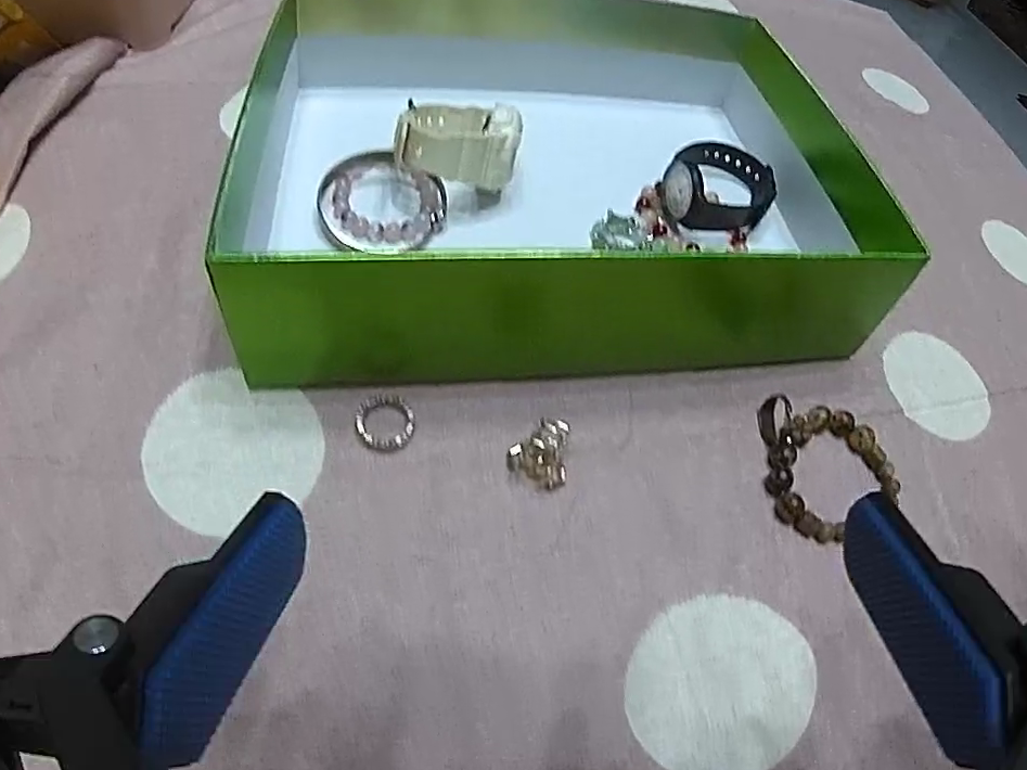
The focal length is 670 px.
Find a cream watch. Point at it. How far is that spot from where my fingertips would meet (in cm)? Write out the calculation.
Where the fingertips would meet: at (570, 480), depth: about 13.1 cm
Cream watch: at (448, 140), depth: about 28.5 cm
Forward = object depth - fingertip depth = 28.5 - 13.1 = 15.4 cm
Right of the fingertips: about -5.4 cm
Down from the fingertips: about -10.8 cm
Distance = sqrt(forward^2 + right^2 + down^2) = sqrt(15.4^2 + (-5.4)^2 + (-10.8)^2) = 19.6 cm
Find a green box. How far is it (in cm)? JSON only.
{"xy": [441, 311], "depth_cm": 21.9}
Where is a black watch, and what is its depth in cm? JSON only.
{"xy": [689, 208], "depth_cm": 31.9}
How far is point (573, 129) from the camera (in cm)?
37.4
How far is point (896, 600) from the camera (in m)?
0.087
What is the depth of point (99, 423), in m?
0.208
